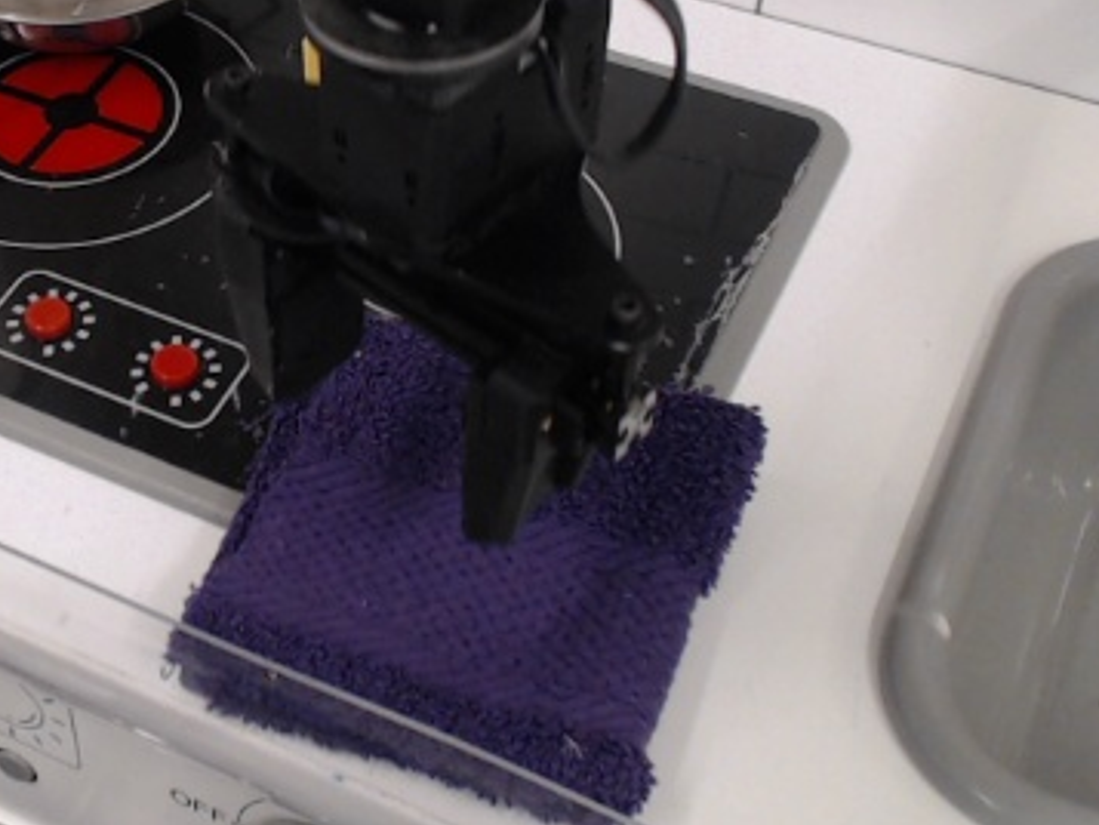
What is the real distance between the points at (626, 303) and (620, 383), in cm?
1.4
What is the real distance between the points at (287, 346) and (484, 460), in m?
0.057
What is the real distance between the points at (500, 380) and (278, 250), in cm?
5.6
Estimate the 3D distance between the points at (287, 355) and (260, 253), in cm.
3.1
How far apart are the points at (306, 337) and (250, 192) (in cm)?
3.8
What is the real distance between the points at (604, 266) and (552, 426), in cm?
3.0
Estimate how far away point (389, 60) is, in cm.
28.8
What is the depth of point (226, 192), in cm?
35.6
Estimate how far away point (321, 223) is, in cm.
35.4
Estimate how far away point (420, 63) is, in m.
0.287
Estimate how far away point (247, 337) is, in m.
0.375
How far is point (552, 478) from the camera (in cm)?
36.0
